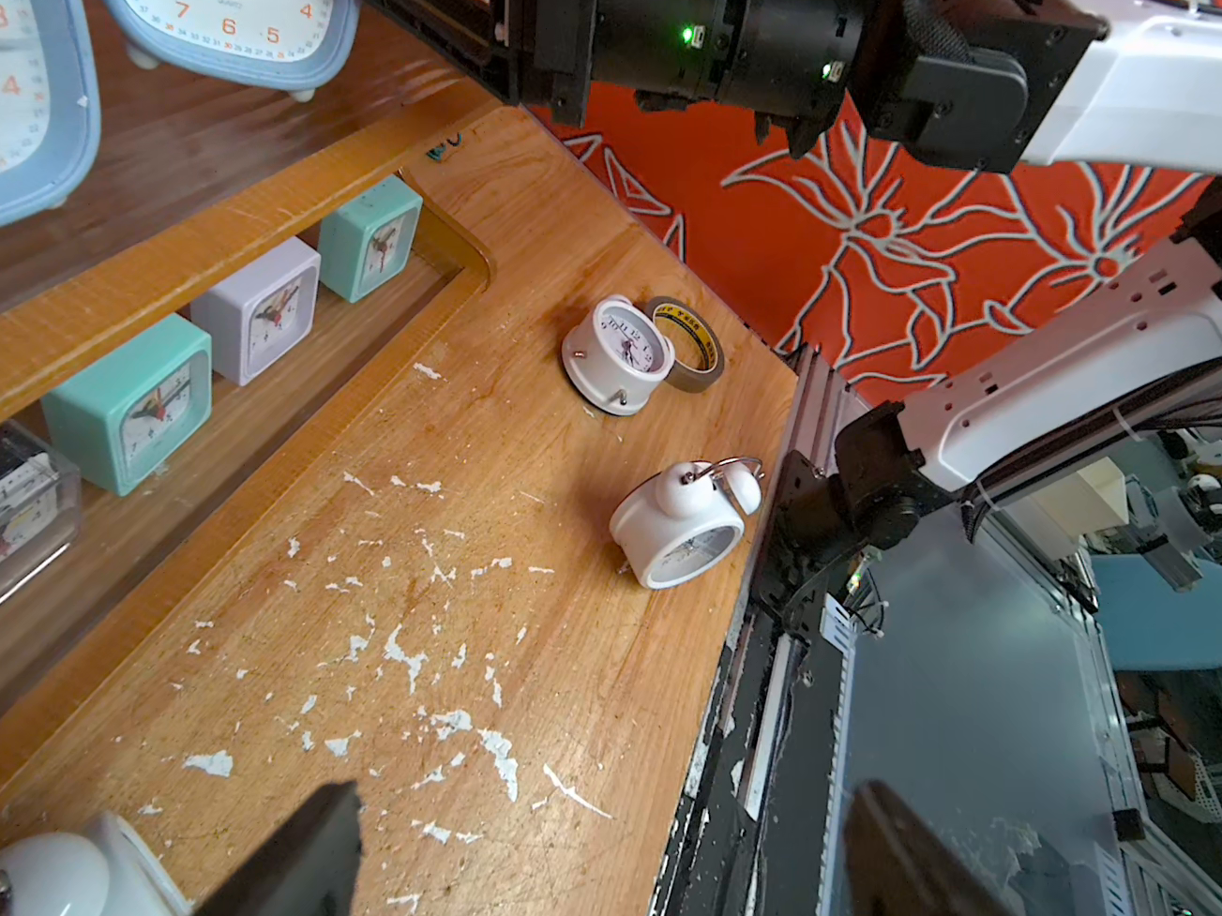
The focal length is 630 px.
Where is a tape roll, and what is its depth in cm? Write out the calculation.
Location: (689, 318)
Endpoints: (670, 297), (705, 391)
Size in the image = √((705 − 670)² + (391 − 297)²) = 100 px
Physical size ≈ 10.6 cm
Distance from the camera = focal length × physical size / size in the image = 630 × 10.6 / 100 = 66.8 cm
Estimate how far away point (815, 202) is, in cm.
73.0
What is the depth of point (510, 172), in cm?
63.2
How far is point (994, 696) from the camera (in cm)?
64.9
